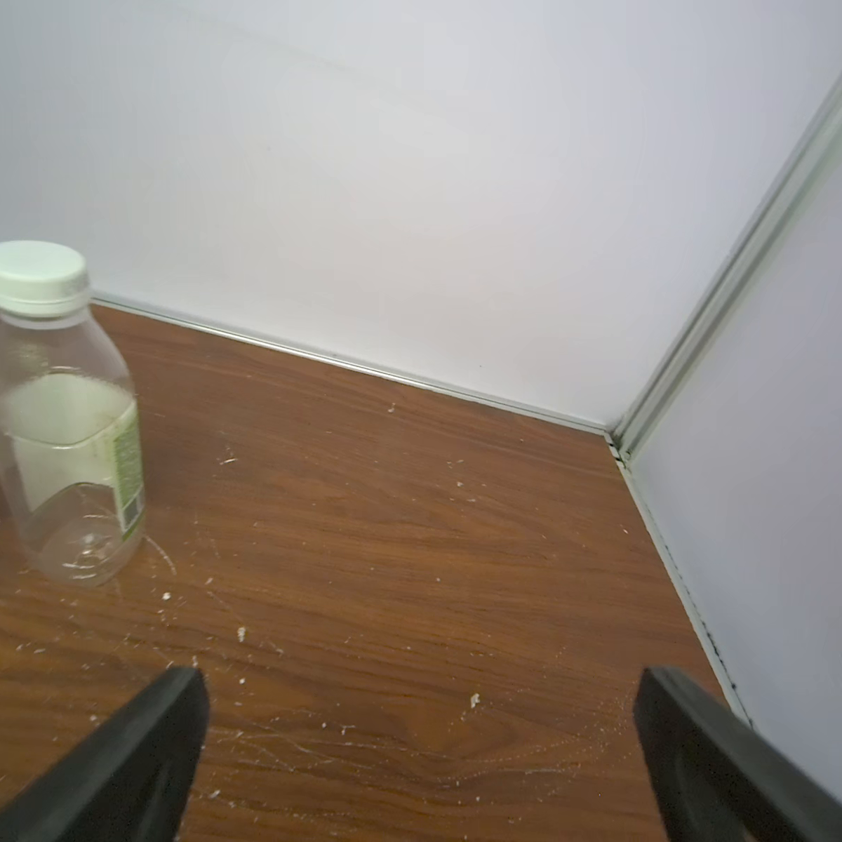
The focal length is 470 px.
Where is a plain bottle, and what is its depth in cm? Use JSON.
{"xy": [53, 381], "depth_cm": 23.8}
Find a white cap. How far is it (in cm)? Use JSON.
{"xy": [35, 278], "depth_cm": 21.7}
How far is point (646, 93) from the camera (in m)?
0.456
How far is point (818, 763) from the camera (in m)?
0.346
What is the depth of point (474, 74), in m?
0.451
